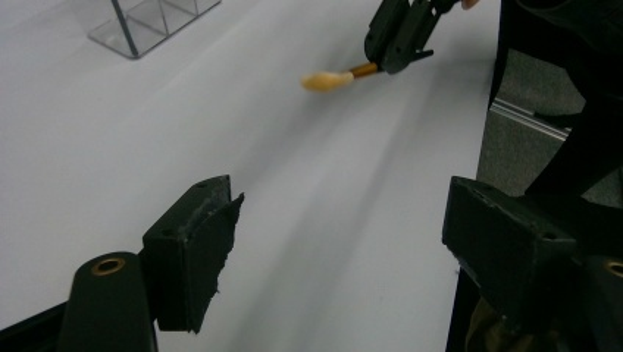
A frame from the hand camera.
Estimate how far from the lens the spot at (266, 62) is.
0.300 metres.
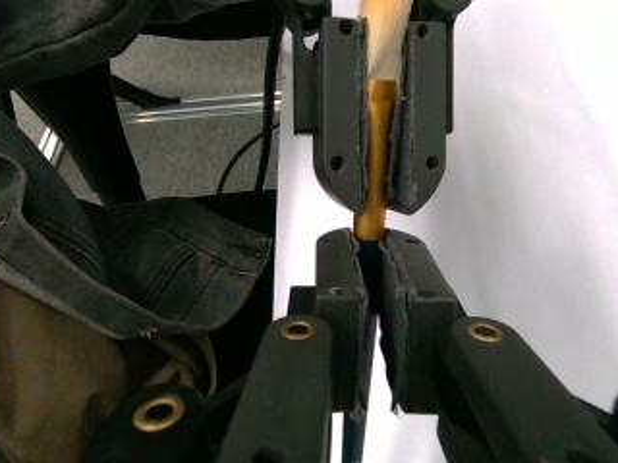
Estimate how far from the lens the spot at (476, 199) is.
0.246 metres.
